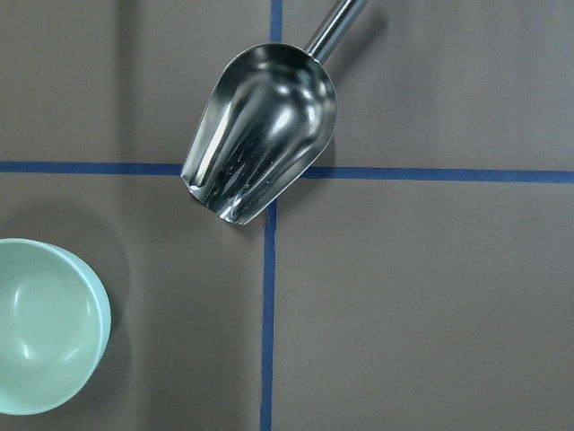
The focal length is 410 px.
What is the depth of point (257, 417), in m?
0.363
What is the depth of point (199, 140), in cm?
33.4
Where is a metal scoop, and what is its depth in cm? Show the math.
Pixel: (260, 171)
Endpoints: (217, 81), (333, 124)
Size in the image = sqrt((333 - 217)^2 + (124 - 81)^2) = 124 px
Physical size ≈ 9.5 cm
Depth = focal length * physical size / size in the image = 410 * 9.5 / 124 = 31.4 cm
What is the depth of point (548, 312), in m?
0.349
